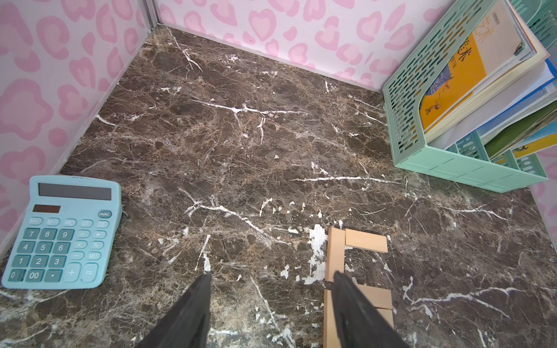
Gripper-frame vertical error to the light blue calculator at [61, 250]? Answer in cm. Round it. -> Down by 12 cm.
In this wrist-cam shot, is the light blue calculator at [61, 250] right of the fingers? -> No.
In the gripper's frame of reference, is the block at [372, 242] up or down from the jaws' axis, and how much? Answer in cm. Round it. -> Down by 20 cm.
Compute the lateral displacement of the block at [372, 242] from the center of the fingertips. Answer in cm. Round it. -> Right by 20 cm.
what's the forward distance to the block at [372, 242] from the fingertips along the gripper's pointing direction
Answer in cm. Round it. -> Approximately 22 cm.
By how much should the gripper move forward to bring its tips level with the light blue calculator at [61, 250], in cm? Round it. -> Approximately 13 cm.
